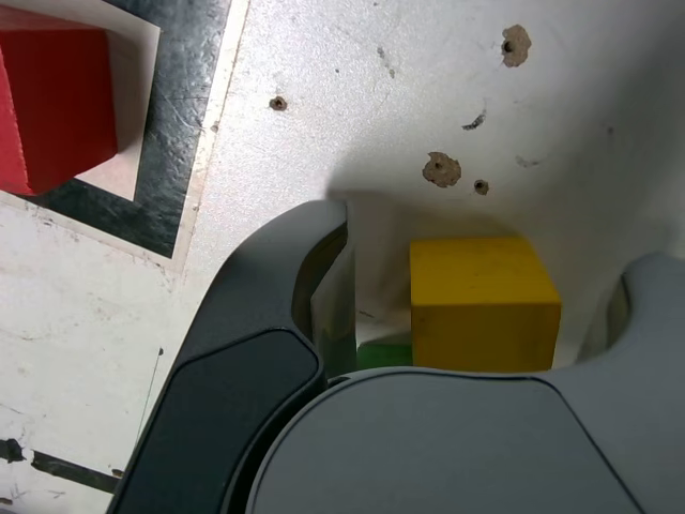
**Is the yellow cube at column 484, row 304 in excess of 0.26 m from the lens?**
no

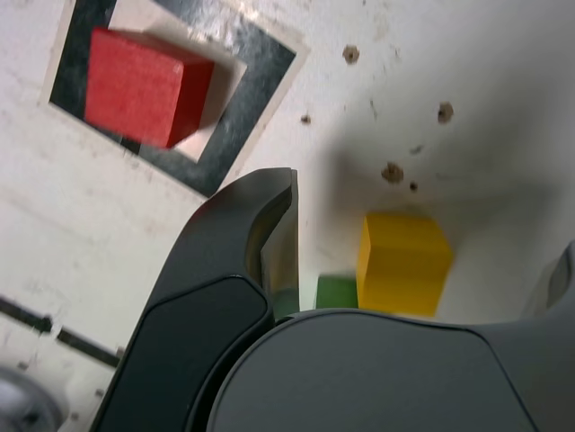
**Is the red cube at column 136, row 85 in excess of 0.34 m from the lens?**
no

